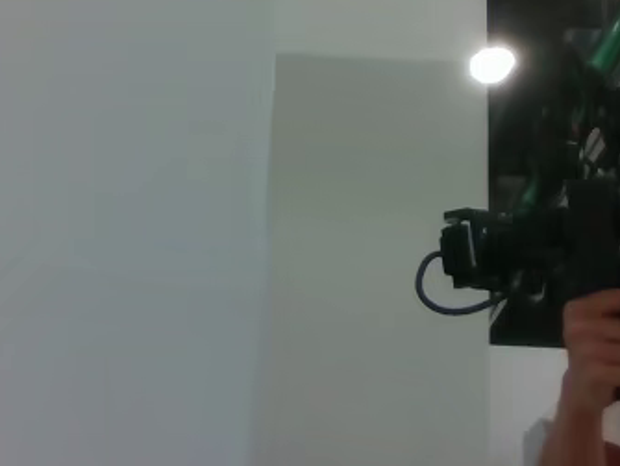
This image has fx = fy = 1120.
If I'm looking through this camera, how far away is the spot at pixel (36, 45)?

102.2 cm

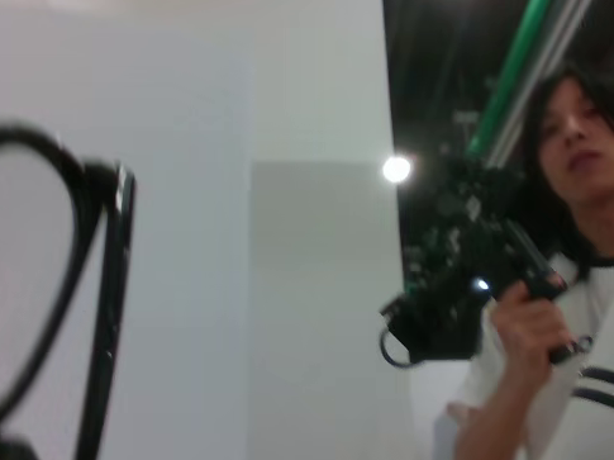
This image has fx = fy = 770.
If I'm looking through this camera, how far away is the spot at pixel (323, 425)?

189.3 cm

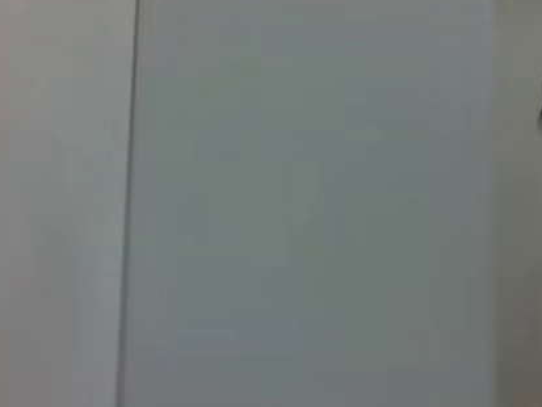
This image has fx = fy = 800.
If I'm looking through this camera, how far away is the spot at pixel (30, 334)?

66.3 cm

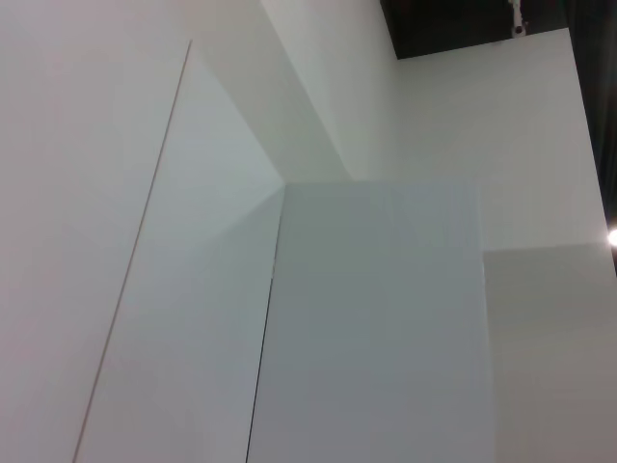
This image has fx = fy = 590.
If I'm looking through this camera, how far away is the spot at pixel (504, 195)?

227.9 cm

